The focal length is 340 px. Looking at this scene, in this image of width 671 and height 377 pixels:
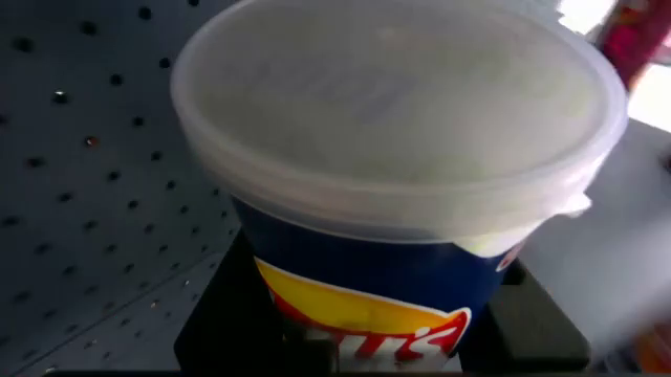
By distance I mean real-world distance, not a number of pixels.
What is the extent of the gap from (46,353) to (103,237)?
9.7 cm

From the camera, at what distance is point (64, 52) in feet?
0.56

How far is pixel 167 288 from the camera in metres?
0.28

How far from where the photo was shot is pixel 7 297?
20.6 cm

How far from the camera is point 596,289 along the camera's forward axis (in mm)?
308

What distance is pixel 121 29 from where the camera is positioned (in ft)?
0.59

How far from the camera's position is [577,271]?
0.32 m

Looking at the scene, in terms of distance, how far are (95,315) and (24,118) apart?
0.15m

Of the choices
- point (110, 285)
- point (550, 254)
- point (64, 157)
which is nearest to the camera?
point (64, 157)

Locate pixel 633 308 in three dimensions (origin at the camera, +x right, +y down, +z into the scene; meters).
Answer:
(0.254, 0.097, 0.294)

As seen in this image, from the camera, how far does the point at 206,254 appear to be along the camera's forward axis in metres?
0.29

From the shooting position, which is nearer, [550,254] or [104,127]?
[104,127]

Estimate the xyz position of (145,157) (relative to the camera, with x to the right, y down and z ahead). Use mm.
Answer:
(-125, -25, 219)

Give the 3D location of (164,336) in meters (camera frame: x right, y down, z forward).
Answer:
(-0.155, 0.126, 0.302)

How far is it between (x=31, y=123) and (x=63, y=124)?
13mm

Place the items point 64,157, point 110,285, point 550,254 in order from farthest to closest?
1. point 550,254
2. point 110,285
3. point 64,157

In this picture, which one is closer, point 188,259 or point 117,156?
point 117,156

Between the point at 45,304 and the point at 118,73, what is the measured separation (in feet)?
0.52

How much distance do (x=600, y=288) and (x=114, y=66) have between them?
1.349 ft

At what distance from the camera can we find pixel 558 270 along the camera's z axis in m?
0.32

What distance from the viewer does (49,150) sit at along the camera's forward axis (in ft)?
0.60

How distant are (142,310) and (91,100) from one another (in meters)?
0.17

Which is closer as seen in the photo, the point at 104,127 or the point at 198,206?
the point at 104,127
